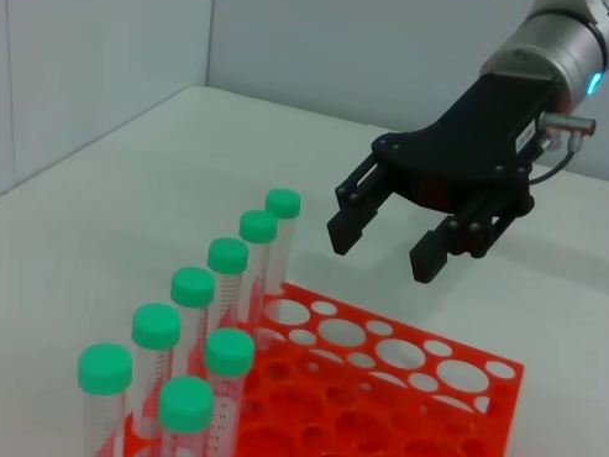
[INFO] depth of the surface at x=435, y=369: 42.5 cm
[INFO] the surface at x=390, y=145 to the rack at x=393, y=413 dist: 14.9 cm
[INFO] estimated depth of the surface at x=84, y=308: 50.1 cm
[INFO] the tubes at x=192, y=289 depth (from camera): 33.9 cm
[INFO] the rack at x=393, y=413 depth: 38.8 cm
